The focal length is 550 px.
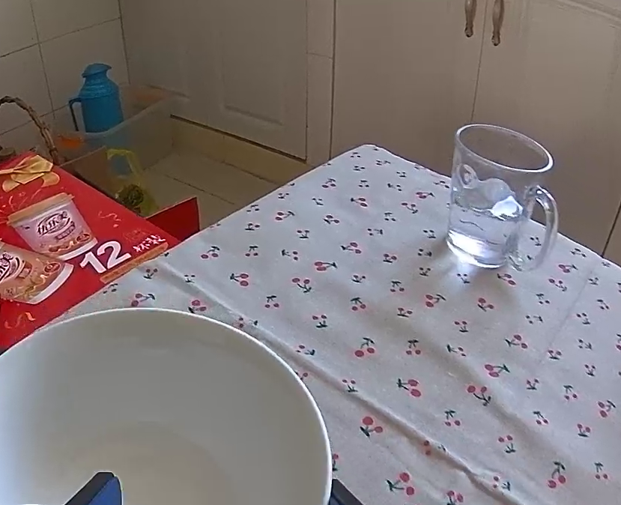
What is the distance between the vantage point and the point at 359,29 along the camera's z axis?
1274 millimetres

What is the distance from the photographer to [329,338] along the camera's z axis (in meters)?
0.38

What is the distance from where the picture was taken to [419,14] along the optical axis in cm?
115.6

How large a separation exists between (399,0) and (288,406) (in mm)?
1213

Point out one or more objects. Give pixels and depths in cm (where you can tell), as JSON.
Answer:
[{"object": "glass mug", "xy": [497, 205]}, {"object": "cherry-print table", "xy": [461, 369], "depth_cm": 36.0}]

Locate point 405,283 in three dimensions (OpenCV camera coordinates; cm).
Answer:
(7.4, 2.3, 43.1)

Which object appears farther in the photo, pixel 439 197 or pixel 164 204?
pixel 164 204

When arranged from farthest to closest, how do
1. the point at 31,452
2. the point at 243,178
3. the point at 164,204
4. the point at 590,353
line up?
1. the point at 243,178
2. the point at 164,204
3. the point at 590,353
4. the point at 31,452

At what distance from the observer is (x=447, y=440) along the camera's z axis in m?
0.31

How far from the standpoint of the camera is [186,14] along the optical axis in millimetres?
1581

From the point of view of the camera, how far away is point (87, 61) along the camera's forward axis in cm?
171.8

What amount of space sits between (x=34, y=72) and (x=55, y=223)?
52.65 inches

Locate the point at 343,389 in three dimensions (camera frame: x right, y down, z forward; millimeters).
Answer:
(21, 84, 340)

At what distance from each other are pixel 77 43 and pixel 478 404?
5.800ft

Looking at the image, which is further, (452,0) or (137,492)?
(452,0)

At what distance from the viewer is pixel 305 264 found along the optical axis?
438mm

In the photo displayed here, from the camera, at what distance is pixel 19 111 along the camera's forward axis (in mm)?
1545

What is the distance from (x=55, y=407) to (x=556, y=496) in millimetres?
280
